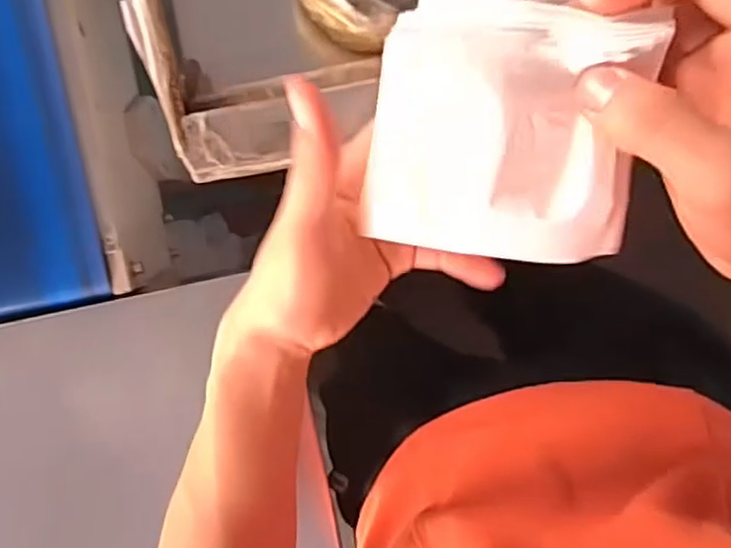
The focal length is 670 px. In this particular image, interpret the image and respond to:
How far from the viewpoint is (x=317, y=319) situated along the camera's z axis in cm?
31.0

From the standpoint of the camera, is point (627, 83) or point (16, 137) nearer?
point (627, 83)

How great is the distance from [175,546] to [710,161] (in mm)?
305

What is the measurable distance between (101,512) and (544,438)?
21.50 inches

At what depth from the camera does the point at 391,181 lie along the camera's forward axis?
280 millimetres

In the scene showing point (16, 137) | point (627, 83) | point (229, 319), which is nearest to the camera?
point (627, 83)

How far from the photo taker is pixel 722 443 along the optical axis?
0.429 meters

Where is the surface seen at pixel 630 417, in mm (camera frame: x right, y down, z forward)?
(151, 85, 439)

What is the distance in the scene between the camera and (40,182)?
0.447 m

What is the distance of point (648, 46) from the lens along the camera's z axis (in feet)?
0.860

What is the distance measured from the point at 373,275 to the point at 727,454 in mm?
228

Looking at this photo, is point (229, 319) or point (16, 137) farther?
point (16, 137)

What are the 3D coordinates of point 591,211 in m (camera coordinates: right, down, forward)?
(0.084, -0.025, 0.284)

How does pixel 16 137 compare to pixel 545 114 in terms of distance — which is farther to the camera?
pixel 16 137

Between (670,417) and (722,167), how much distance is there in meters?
0.239

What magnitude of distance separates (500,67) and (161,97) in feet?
0.663

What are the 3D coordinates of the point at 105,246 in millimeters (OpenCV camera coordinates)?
(-187, -20, 457)

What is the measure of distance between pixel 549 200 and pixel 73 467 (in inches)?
26.02

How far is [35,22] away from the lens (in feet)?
1.416

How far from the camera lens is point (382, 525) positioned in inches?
17.61

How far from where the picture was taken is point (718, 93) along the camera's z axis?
10.84 inches

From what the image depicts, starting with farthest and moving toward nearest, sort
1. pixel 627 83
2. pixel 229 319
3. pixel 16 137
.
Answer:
pixel 16 137 → pixel 229 319 → pixel 627 83

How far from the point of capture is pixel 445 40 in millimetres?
254
